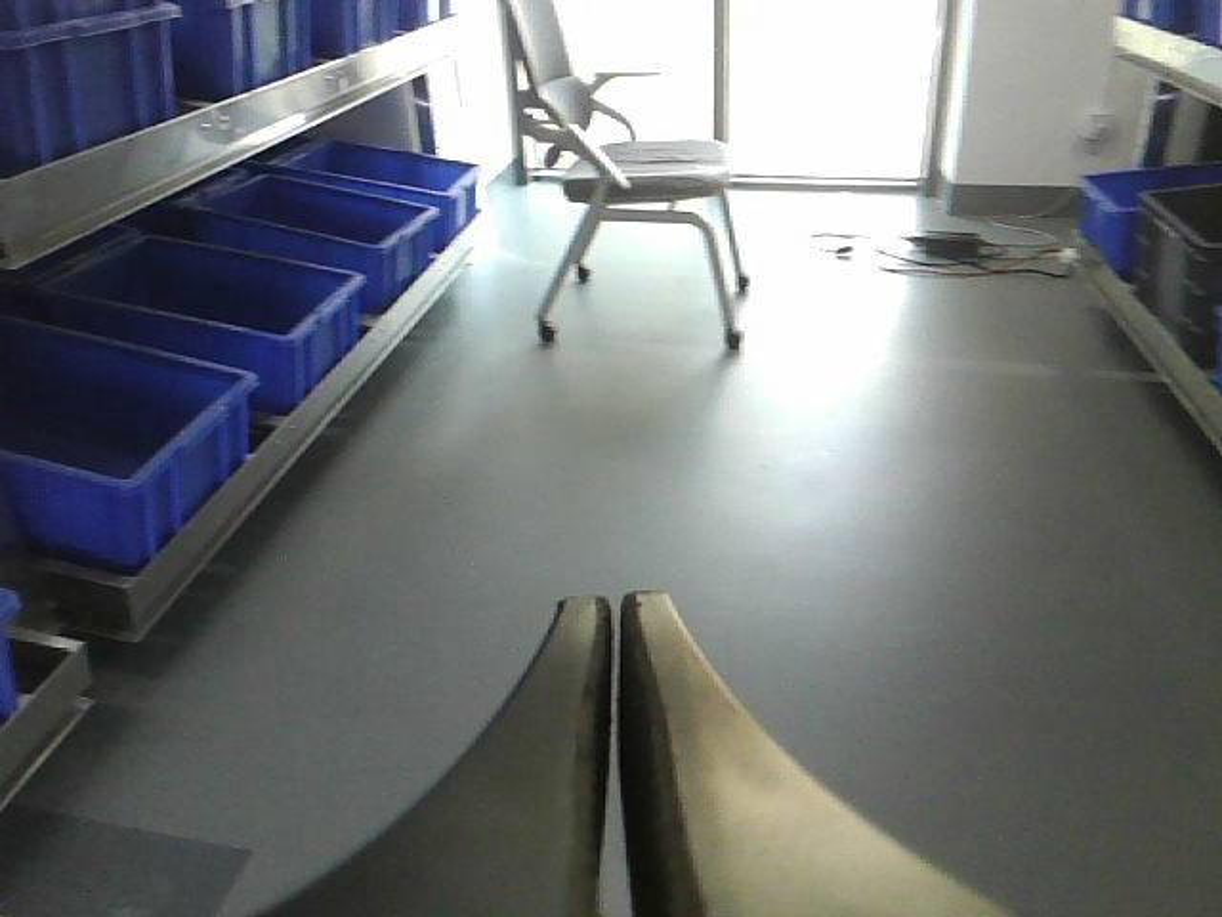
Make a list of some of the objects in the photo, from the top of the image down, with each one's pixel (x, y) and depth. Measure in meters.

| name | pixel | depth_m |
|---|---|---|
| blue plastic bin | [222, 48] | 1.485 |
| blue plastic bin | [73, 85] | 1.161 |
| gray office chair | [636, 180] | 2.451 |
| blue plastic bin | [447, 186] | 2.738 |
| blue plastic bin | [289, 195] | 2.364 |
| metal shelf rack | [44, 209] | 1.131 |
| blue plastic bin | [1110, 211] | 2.310 |
| black power adapter | [934, 243] | 3.197 |
| blue plastic bin | [287, 323] | 2.004 |
| blue plastic bin | [107, 447] | 1.599 |
| metal shelf rack | [52, 671] | 1.188 |
| dark gray mat | [52, 864] | 1.172 |

